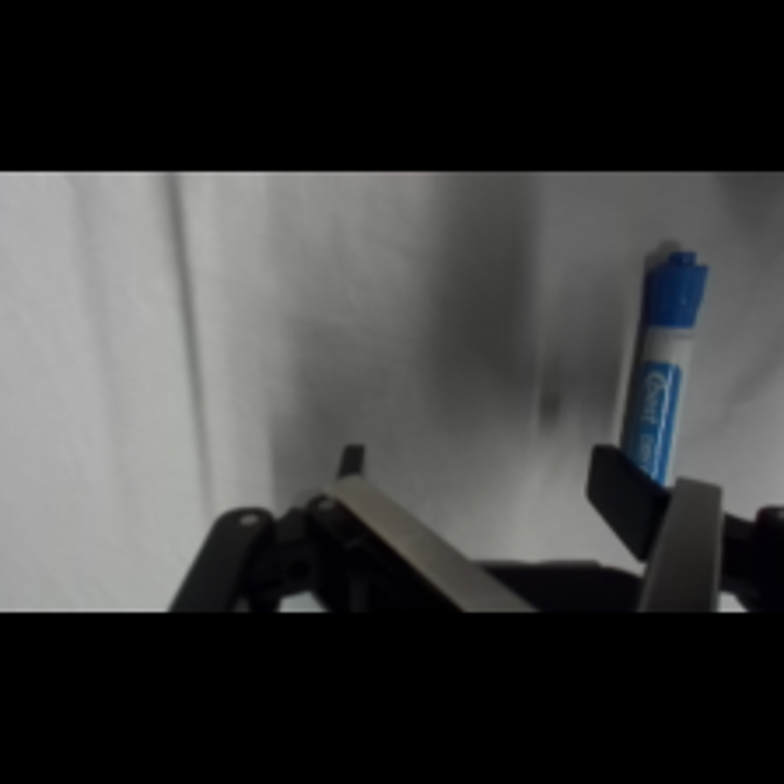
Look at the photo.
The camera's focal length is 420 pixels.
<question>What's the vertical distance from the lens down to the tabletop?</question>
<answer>0.186 metres</answer>
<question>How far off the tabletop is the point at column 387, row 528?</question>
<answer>0.104 metres</answer>
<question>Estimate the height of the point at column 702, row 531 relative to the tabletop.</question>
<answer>0.106 metres</answer>
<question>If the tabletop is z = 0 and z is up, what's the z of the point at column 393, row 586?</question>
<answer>0.112 metres</answer>
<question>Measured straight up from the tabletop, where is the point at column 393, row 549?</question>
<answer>0.111 metres</answer>
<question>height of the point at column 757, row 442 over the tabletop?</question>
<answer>0.000 metres</answer>
